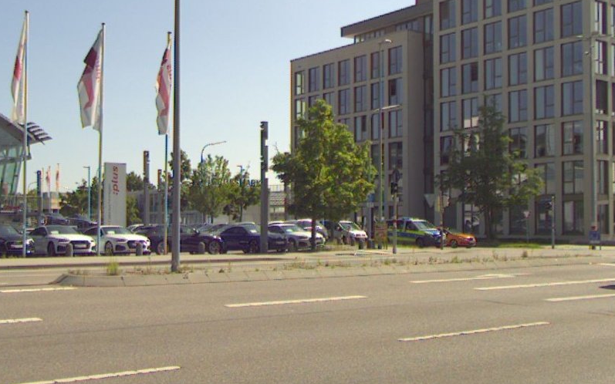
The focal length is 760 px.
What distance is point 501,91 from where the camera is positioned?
263 feet

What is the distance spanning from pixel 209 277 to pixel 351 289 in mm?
2966

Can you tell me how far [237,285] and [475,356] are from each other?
663 cm

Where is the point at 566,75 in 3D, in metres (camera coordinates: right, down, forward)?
(23.12, -10.19, 75.31)

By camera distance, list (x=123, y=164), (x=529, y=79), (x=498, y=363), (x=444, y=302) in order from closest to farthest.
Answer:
(x=498, y=363) < (x=444, y=302) < (x=123, y=164) < (x=529, y=79)

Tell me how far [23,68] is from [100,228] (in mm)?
8218

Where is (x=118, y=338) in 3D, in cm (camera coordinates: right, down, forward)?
(-211, 157, 822)

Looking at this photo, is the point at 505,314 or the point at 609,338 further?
the point at 505,314

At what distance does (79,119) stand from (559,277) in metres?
17.6

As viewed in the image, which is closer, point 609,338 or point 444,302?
point 609,338

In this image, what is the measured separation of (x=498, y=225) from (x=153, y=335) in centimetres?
7414

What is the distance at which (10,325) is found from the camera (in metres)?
8.59

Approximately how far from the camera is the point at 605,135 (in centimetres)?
7595

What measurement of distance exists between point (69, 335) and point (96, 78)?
72.2ft

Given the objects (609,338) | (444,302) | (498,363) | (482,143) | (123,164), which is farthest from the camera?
(482,143)

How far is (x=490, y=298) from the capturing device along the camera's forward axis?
43.7 feet

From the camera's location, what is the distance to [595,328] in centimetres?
1030

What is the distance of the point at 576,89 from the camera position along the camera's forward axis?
74.4 meters

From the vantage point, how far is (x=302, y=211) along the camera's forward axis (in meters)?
35.0

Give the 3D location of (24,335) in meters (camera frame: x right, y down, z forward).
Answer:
(-3.20, 1.56, 8.18)

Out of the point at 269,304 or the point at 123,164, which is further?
the point at 123,164

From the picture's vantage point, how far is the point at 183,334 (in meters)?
8.72

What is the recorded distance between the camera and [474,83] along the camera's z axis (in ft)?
270
